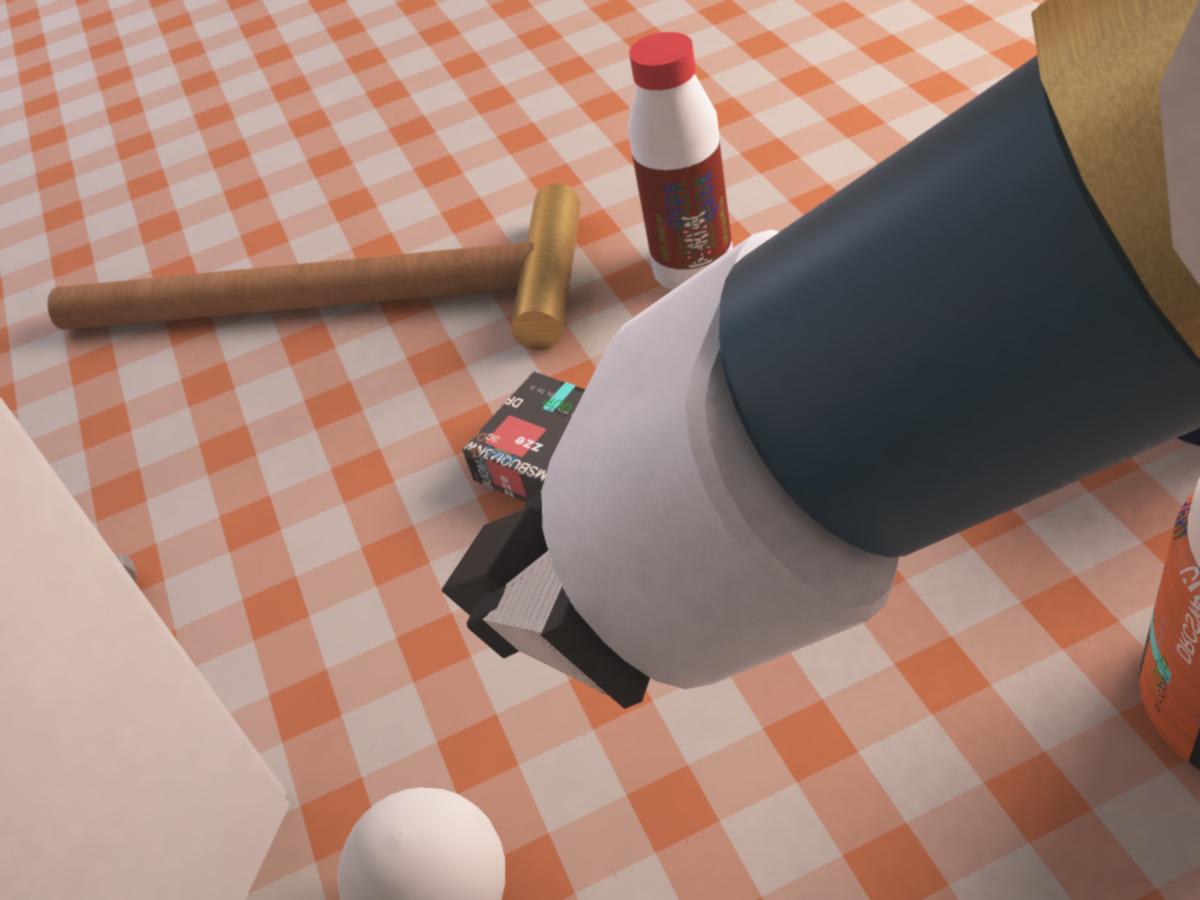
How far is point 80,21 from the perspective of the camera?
3.393 feet

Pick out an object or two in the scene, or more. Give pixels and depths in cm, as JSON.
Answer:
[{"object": "hammer", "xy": [359, 282], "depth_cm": 68.0}]

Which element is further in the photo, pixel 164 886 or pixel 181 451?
pixel 181 451

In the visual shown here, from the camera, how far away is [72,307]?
2.332 ft

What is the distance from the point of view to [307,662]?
532 millimetres

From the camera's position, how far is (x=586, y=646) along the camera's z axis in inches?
9.12

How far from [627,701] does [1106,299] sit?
0.375 ft

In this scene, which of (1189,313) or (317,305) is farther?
(317,305)

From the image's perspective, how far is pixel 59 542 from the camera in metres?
0.354

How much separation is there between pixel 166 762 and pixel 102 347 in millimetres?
373

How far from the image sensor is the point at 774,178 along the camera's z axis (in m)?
0.714

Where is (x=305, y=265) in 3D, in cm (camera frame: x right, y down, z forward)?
(-16.4, -10.2, 69.1)

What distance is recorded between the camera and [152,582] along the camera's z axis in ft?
1.903

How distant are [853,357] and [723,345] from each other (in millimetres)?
27

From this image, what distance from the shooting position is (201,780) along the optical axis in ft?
1.407

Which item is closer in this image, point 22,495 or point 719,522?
point 719,522

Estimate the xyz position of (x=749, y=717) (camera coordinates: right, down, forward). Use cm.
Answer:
(5.7, 10.3, 47.7)

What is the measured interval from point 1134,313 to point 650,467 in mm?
81
